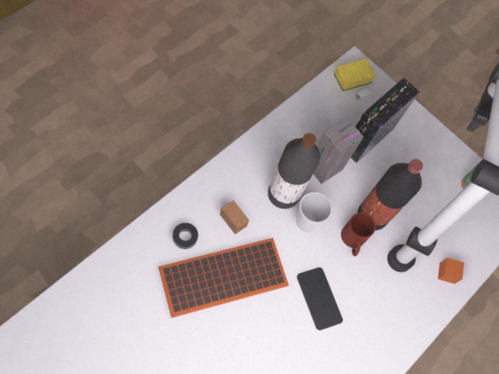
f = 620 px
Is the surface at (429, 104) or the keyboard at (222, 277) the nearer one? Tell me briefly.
Should be the keyboard at (222, 277).
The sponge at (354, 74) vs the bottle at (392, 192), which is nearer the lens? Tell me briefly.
The bottle, by the look of it.
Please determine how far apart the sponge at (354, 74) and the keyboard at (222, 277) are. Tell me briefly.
I'd say 2.4 ft.
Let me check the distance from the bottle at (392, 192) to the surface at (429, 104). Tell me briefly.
roughly 4.3 ft
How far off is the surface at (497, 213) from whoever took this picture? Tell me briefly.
5.6 ft.
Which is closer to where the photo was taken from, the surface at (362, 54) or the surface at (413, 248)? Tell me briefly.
It looks like the surface at (413, 248) is nearer.
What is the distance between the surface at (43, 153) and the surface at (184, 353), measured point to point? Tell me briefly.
That's roughly 3.8 ft.
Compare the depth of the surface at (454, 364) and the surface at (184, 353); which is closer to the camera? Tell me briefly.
The surface at (184, 353) is the nearer one.
